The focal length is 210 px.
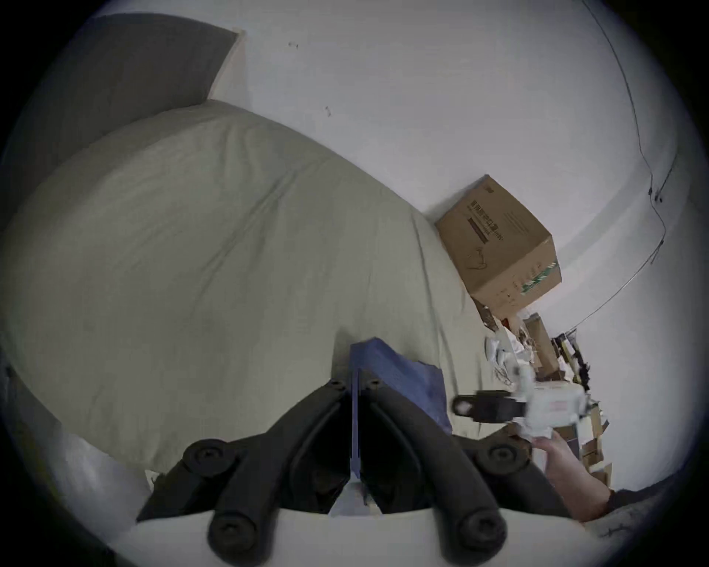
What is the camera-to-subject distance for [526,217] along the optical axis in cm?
75.1

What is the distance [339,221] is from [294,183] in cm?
15.9

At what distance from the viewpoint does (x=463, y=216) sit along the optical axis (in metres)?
1.102

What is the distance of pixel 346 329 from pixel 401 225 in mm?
594

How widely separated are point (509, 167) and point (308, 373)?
150.7 centimetres

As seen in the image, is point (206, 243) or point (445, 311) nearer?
point (206, 243)

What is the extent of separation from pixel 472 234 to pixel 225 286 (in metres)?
1.146

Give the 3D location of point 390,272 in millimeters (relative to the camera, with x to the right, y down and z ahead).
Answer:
(90, -31, 519)

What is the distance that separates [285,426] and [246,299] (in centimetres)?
22.6

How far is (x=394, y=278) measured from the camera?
0.515 meters

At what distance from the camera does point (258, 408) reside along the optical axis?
188mm

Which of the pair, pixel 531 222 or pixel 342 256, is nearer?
pixel 342 256

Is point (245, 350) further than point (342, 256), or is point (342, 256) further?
point (342, 256)

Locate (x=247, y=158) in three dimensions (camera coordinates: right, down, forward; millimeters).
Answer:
(-277, -326, 433)

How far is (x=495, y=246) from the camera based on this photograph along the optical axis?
34.14 inches

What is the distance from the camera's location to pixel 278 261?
1.049ft

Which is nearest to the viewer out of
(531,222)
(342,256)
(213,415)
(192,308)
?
(213,415)

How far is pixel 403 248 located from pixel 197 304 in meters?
0.591

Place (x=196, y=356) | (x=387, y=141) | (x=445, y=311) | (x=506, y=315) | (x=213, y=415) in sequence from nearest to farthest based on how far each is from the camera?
(x=213, y=415)
(x=196, y=356)
(x=445, y=311)
(x=387, y=141)
(x=506, y=315)

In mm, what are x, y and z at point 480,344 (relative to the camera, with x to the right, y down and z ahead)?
(469, 222, 673)

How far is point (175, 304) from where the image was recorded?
18.7 cm

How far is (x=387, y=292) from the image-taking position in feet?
1.502

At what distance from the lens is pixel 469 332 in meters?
0.653
